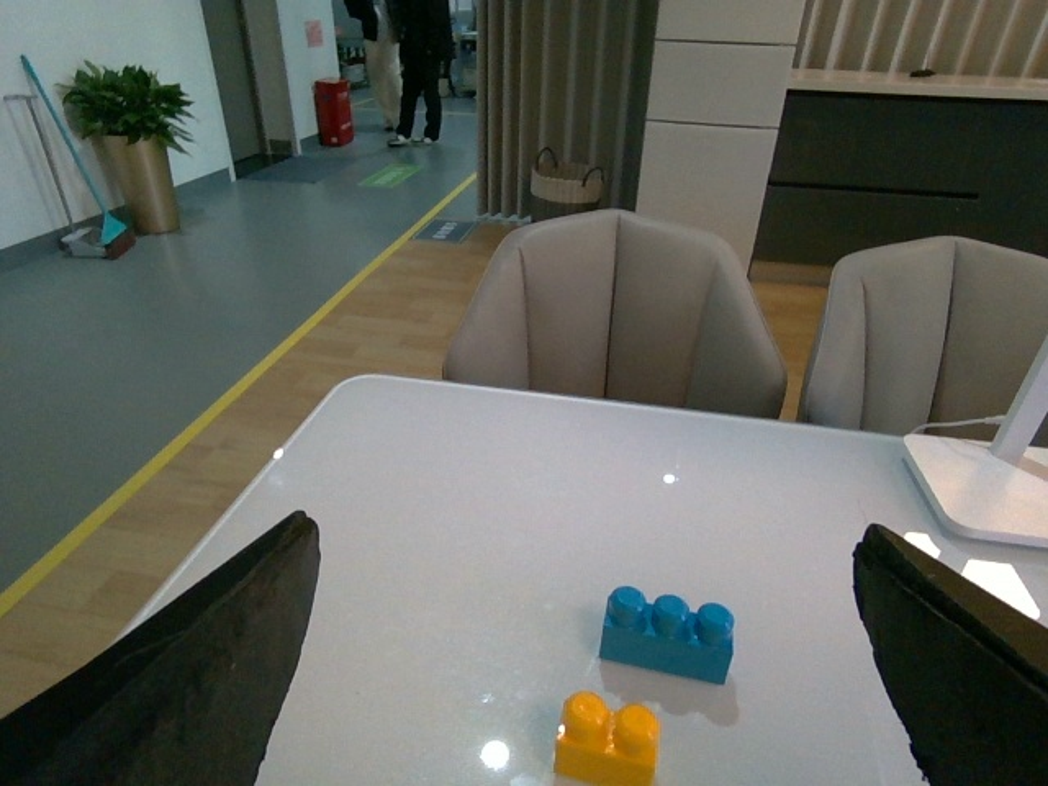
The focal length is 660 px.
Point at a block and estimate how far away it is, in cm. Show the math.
Location: (609, 749)
Edges: (559, 731), (657, 751)
Size in pixels = √((657 − 559)² + (751 − 731)²) = 100 px
Real size ≈ 5.9 cm
Distance from the camera = focal length × real size / size in pixels = 660 × 5.9 / 100 = 38.9 cm
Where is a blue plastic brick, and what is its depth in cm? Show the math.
Location: (660, 637)
Edges: (605, 621), (732, 646)
Size in pixels = √((732 − 605)² + (646 − 621)²) = 129 px
Real size ≈ 9.0 cm
Distance from the camera = focal length × real size / size in pixels = 660 × 9.0 / 129 = 46.0 cm
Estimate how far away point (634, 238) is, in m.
0.865
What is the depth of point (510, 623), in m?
0.530
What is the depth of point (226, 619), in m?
0.075
